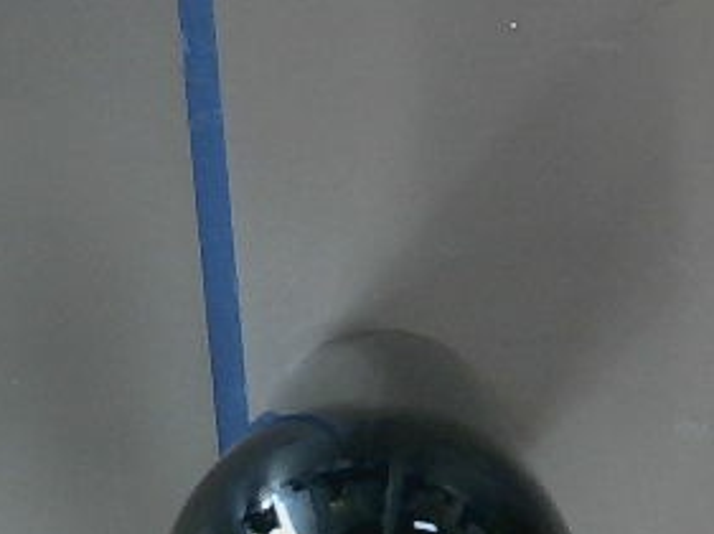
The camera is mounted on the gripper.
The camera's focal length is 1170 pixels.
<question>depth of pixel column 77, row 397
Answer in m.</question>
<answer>0.344 metres</answer>
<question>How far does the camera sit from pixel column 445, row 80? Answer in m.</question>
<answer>0.333 metres</answer>
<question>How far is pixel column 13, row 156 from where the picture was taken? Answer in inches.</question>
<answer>13.4 inches</answer>
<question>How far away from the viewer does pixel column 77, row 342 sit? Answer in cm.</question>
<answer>34.3 centimetres</answer>
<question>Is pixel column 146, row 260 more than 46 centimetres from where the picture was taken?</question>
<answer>No</answer>
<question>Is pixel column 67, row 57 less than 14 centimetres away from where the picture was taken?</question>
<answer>No</answer>
